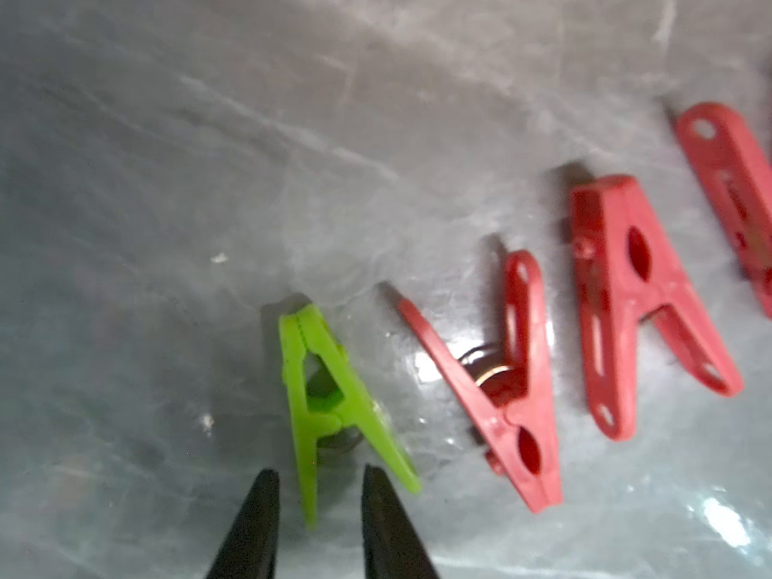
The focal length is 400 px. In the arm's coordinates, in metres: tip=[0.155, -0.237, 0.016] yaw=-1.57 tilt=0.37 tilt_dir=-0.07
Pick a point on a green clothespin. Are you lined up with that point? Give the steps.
Green clothespin: at (319, 414)
Going straight down, the gripper lands at: (326, 471)
Gap right in the image: about -0.002 m
Gap up in the image: about 0.017 m
Image right, in the arm's axes = (cos(yaw), sin(yaw)) = (cos(-1.57), sin(-1.57)) = (0.001, -1.000)
Image up, in the arm's axes = (-sin(yaw), cos(yaw)) = (1.000, 0.001)
Move = gap right * image right + gap up * image up = -0.002 * (0.001, -1.000) + 0.017 * (1.000, 0.001) = (0.017, 0.002) m
Goal = tip + move = (0.155, -0.237) + (0.017, 0.002) = (0.172, -0.235) m
Distance to move = sqrt(0.017^2 + 0.002^2) = 0.017 m
Lined up (within 0.02 m)? 0.017 < 0.02, so yes
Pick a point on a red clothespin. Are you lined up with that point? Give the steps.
Red clothespin: at (635, 284)
Going straight down, the gripper lands at: (326, 471)
Gap right in the image: about 0.065 m
Gap up in the image: about 0.046 m
Image right, in the arm's axes = (cos(yaw), sin(yaw)) = (cos(-1.57), sin(-1.57)) = (0.001, -1.000)
Image up, in the arm's axes = (-sin(yaw), cos(yaw)) = (1.000, 0.001)
Move = gap right * image right + gap up * image up = 0.065 * (0.001, -1.000) + 0.046 * (1.000, 0.001) = (0.046, -0.065) m
Goal = tip + move = (0.155, -0.237) + (0.046, -0.065) = (0.201, -0.302) m
Distance to move = sqrt(0.046^2 + (-0.065)^2) = 0.080 m
Lined up (within 0.02 m)? 0.080 >= 0.02, so no
